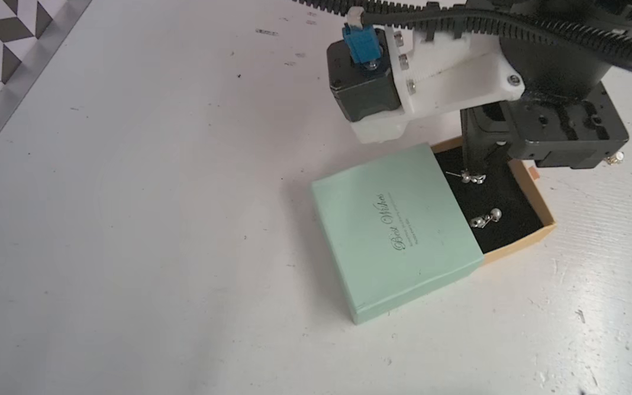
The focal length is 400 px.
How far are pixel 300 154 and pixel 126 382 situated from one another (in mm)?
180

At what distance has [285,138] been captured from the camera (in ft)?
1.073

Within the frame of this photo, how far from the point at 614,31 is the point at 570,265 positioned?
18.6 centimetres

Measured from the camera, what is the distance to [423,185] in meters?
0.274

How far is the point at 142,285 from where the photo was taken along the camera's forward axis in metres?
0.290

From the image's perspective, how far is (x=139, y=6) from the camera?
1.293 ft

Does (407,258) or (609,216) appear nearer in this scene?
(407,258)

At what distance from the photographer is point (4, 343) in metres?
0.283

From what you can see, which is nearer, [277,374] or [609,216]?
[277,374]

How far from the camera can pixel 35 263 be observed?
0.989ft

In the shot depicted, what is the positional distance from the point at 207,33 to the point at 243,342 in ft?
0.844

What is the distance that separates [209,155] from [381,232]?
150 mm

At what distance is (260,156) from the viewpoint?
1.057 ft

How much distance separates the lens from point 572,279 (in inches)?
10.67

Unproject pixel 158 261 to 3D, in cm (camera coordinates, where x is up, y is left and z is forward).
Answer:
(-4.0, 10.5, 29.5)

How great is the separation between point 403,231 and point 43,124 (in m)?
0.296

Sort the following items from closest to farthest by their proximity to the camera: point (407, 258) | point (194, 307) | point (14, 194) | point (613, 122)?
point (613, 122) → point (407, 258) → point (194, 307) → point (14, 194)

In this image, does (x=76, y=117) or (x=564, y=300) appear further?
(x=76, y=117)

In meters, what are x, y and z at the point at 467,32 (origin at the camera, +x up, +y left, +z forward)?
(0.073, -0.073, 0.176)

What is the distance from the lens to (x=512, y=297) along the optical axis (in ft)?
0.883

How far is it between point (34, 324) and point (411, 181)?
260mm

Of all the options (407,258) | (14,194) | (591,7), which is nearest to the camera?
(591,7)

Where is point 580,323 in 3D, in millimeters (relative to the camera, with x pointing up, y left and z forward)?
(-82, -186, 260)
